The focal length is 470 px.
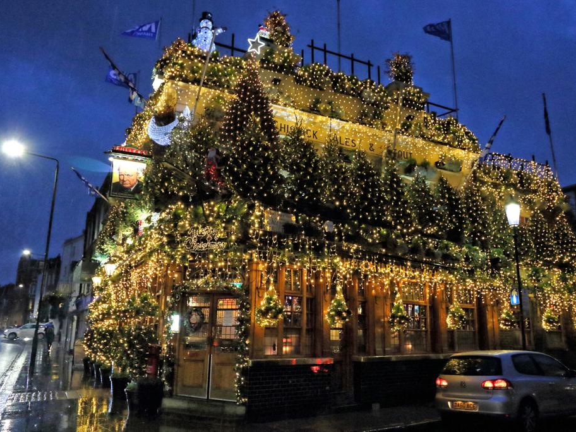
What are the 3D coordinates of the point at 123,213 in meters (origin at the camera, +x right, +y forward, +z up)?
(-5.68, 16.24, 0.10)

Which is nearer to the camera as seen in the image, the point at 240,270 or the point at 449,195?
the point at 240,270

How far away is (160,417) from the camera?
9962 mm

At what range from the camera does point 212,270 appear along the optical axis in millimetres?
11128

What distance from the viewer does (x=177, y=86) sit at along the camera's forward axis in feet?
44.1

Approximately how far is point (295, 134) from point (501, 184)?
9.86 meters

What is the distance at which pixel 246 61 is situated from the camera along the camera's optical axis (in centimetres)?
1455

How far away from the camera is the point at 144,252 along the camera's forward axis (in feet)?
40.9

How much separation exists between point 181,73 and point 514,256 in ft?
40.5

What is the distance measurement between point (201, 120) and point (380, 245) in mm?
6024

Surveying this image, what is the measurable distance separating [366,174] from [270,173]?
3.34 metres

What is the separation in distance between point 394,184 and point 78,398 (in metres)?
10.4

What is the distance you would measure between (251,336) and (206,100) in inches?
279

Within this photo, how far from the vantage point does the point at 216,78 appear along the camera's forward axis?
13.9m

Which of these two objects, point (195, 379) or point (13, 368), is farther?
point (13, 368)

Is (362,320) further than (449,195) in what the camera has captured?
No

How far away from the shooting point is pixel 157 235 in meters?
11.5

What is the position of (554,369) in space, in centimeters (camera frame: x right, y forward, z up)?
(569, 1001, -327)

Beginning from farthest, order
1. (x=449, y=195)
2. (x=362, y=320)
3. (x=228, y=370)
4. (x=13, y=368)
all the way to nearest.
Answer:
(x=13, y=368) > (x=449, y=195) > (x=362, y=320) > (x=228, y=370)

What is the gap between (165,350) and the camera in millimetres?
11198

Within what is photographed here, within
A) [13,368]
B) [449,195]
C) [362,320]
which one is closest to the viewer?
[362,320]

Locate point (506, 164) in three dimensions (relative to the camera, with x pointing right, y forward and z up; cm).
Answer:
(876, 1874, 206)

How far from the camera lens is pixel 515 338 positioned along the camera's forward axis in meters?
15.9
